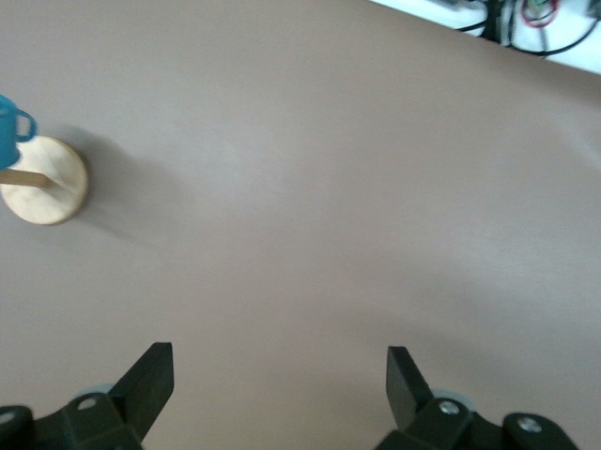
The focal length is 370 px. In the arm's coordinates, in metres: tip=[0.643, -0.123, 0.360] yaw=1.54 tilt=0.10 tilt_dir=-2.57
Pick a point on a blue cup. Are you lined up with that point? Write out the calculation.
Blue cup: at (9, 130)
Where the gripper would land: (312, 271)
Error right in the picture ≈ -0.335 m
Error up in the picture ≈ 0.182 m
Picture right, in the arm's axes = (cos(yaw), sin(yaw)) = (cos(1.54), sin(1.54)) = (0.031, 1.000)
Picture up, in the arm's axes = (-sin(yaw), cos(yaw)) = (-1.000, 0.031)
Move = error right * picture right + error up * picture up = -0.335 * (0.031, 1.000) + 0.182 * (-1.000, 0.031) = (-0.192, -0.329) m
Goal = tip + move = (0.643, -0.123) + (-0.192, -0.329) = (0.451, -0.452) m
Distance to move = sqrt((-0.192)^2 + (-0.329)^2) = 0.381 m
Lined up (within 0.02 m)? 0.381 >= 0.02, so no
